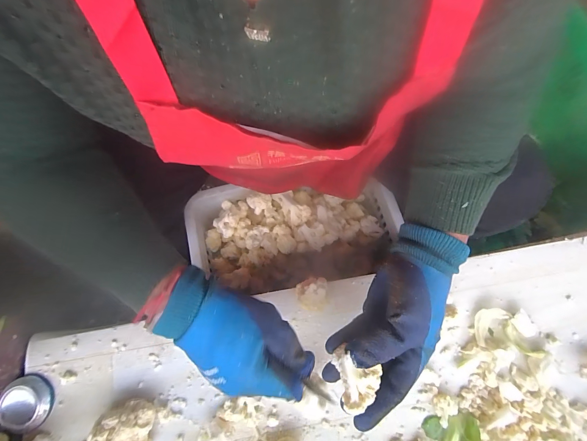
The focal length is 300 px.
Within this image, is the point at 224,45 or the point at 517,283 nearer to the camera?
the point at 224,45

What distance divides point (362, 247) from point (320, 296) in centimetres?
23.4

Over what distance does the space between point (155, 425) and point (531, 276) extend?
54.7 cm

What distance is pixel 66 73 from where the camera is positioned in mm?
184

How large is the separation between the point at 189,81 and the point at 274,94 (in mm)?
57

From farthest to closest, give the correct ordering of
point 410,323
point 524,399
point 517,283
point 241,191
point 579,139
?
point 579,139 → point 241,191 → point 517,283 → point 524,399 → point 410,323

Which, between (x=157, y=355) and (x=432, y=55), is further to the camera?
(x=157, y=355)

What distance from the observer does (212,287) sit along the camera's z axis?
10.32 inches

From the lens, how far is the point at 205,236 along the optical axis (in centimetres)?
56.6

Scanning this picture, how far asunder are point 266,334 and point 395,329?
118mm

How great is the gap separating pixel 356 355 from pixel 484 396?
0.23m

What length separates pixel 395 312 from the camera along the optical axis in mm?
280

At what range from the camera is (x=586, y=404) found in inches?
14.88

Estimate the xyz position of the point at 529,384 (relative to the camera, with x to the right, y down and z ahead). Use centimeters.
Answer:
(31.2, 21.6, 38.1)

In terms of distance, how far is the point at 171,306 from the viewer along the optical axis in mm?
246

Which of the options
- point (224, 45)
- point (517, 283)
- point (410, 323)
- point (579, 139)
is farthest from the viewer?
point (579, 139)

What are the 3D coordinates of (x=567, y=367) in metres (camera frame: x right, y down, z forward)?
(0.377, 0.202, 0.396)

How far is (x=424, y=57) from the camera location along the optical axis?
0.646 feet

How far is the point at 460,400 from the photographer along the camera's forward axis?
0.38 meters

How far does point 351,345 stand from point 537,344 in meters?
0.31

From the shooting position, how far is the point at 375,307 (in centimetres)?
31.4

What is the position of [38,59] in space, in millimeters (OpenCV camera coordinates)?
(-140, -88, 170)

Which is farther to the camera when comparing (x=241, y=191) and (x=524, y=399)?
(x=241, y=191)
